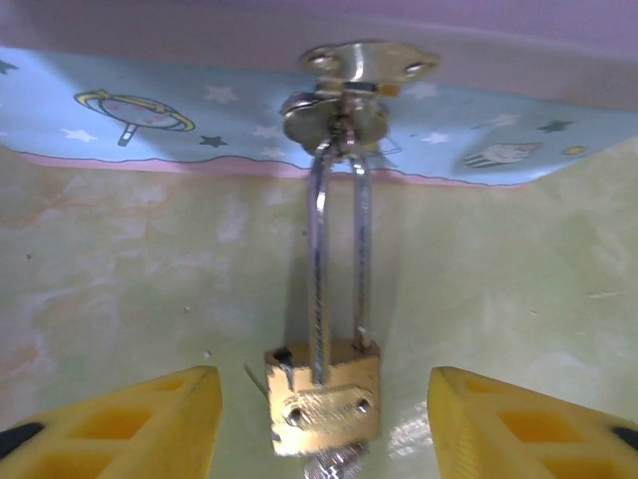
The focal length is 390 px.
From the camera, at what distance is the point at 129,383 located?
10.5 centimetres

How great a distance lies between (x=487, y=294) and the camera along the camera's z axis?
0.13m

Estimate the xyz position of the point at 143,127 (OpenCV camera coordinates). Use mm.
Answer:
(-39, -25, 86)

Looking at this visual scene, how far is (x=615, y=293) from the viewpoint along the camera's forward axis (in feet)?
0.46

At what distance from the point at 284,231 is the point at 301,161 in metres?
0.02

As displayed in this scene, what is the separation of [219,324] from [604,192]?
148 millimetres

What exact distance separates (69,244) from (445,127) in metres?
0.10

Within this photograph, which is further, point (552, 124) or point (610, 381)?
point (610, 381)

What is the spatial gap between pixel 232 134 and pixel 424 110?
43 mm

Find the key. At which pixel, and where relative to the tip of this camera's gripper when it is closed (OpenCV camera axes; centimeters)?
(334, 465), offset (0.3, 3.5, 1.6)

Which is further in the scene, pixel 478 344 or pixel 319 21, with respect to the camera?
pixel 478 344

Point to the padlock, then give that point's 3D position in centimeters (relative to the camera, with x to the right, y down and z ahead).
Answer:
(321,399), at (0.1, 4.0, 9.8)

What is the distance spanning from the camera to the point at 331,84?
0.224 feet

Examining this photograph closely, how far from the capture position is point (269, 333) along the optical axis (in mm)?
114

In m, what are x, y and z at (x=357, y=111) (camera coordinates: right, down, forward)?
(0.007, -0.025, 0.075)

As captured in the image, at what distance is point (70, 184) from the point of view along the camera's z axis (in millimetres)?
109

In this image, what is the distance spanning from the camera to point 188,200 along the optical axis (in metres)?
0.12

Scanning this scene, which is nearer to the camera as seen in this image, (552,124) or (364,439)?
(552,124)

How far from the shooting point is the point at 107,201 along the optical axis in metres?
0.11
